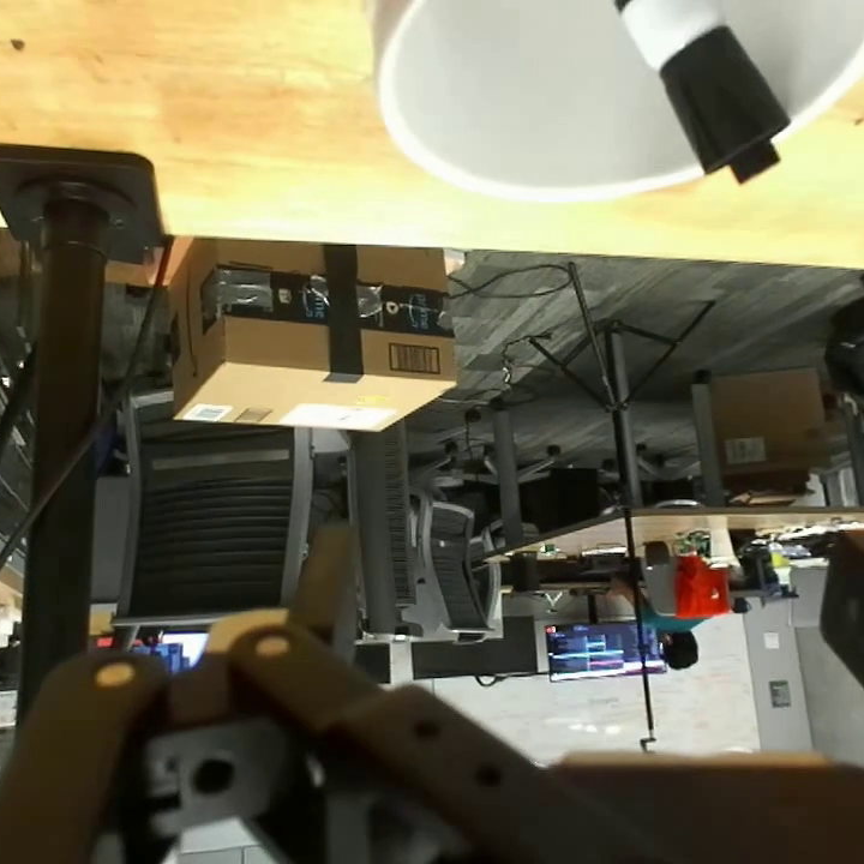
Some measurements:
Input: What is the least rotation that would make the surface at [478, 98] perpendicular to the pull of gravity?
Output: Approximately 72 deg.
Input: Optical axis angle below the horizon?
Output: Approximately 12 deg.
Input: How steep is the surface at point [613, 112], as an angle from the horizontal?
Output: Approximately 74 deg.
